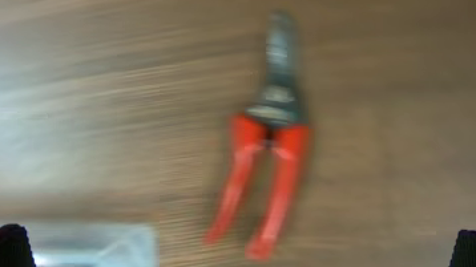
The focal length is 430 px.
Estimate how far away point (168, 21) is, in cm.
32.3
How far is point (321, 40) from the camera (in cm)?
31.2
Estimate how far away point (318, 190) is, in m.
0.310
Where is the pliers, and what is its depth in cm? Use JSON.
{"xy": [269, 126], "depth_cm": 30.4}
